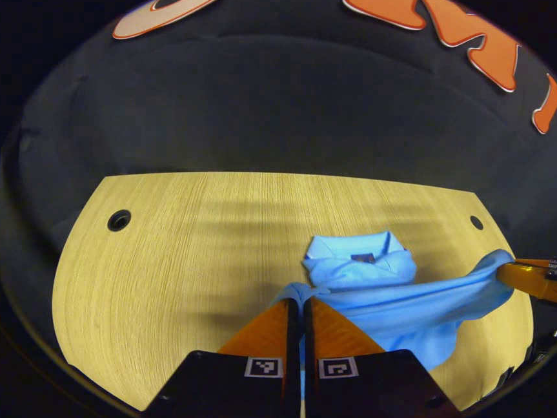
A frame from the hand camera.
Question: From where this photo was taken, how far away is pixel (129, 269)? Reply in plain English.
Answer: Along the camera's viewing axis, pixel (129, 269) is 24.3 cm out.

Question: distance camera pixel (441, 108)
Reply in plain English.
Answer: Pixel (441, 108) lies at roughly 25.3 cm from the camera.

Question: I want to know how far pixel (319, 133) is from the camera. Reply in plain English.
Answer: Looking through the camera, pixel (319, 133) is about 32.6 cm away.

Question: Checking: how far is pixel (252, 238) from my camera right now? Reply in plain English.
Answer: Relative to the camera, pixel (252, 238) sits at a depth of 30.1 cm.

Question: In this picture, how far from the camera is pixel (130, 236)? Reply in plain English.
Answer: From the viewpoint of this photo, pixel (130, 236) is 28.2 cm away.

Question: From where this photo was taken, how far away is pixel (137, 215)? Reply in plain English.
Answer: The distance between the lens and pixel (137, 215) is 31.4 cm.

Question: what depth is pixel (285, 276) at
Reply in plain English.
Answer: The photo places pixel (285, 276) at a depth of 26.2 cm.

